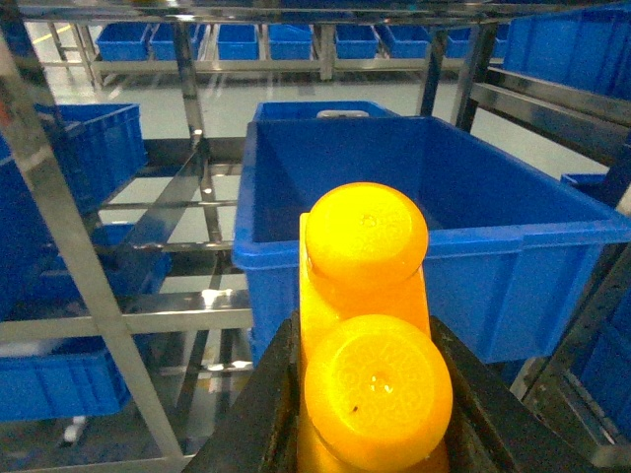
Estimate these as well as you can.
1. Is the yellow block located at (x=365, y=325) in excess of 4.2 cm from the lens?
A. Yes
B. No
A
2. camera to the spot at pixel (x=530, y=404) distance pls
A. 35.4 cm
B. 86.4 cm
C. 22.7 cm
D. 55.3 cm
B
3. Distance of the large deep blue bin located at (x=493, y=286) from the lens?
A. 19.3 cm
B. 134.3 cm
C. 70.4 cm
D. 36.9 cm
D
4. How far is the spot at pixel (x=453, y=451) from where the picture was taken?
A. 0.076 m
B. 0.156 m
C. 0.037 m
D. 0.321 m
A
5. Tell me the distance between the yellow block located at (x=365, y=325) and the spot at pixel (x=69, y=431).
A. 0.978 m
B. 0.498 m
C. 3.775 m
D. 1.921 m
A
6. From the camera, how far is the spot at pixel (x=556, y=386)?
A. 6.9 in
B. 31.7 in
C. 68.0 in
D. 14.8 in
B
